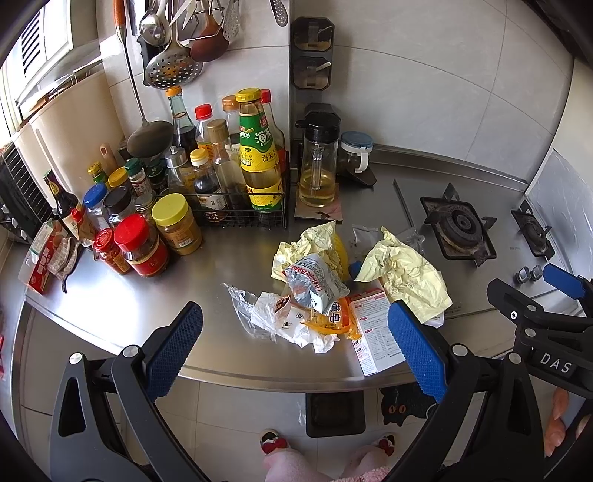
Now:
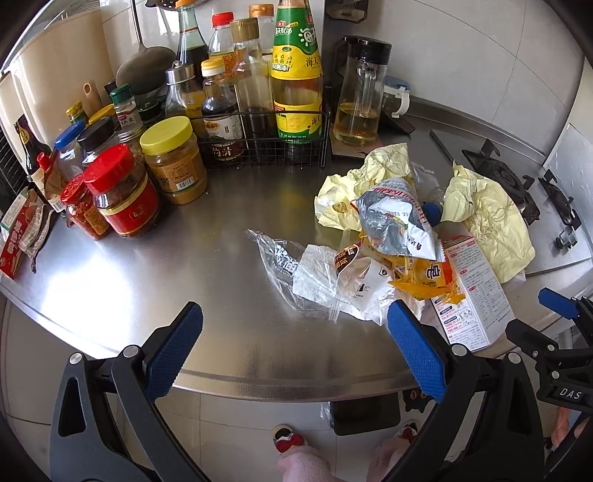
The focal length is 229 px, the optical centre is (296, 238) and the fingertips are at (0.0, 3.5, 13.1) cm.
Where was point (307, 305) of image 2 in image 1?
[259, 331]
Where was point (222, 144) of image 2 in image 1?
[211, 212]
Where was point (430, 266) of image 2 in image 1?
[332, 314]
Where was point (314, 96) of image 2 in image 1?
[274, 178]
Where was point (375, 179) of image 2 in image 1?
[304, 252]
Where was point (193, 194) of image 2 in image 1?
[191, 249]
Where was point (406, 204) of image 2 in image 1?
[308, 278]
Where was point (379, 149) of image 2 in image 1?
[310, 229]
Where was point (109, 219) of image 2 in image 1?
[134, 266]
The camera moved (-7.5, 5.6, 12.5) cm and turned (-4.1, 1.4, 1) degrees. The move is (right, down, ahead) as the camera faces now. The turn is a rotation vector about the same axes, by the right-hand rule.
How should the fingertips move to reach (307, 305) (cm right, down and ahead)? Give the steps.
Same point in image 1: (259, 331)
Lens distortion: too large to triangulate
Depth: about 22.2 cm
Right of the camera: about 1.1 cm
Down from the camera: about 6.7 cm
From the fingertips = (right, down, depth) - fingertips = (1.1, 6.7, 22.2) - (0.0, 3.5, 13.1) = (1.1, 3.2, 9.1) cm
Between the fingers? no
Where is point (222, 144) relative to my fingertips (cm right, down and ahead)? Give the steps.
Same point in image 1: (211, 212)
Lens distortion: too large to triangulate
Depth: about 30.0 cm
Right of the camera: about -10.8 cm
Down from the camera: about -13.7 cm
From the fingertips = (right, down, depth) - fingertips = (-10.8, -13.7, 30.0) - (0.0, 3.5, 13.1) = (-10.8, -17.2, 16.9) cm
Between the fingers? no
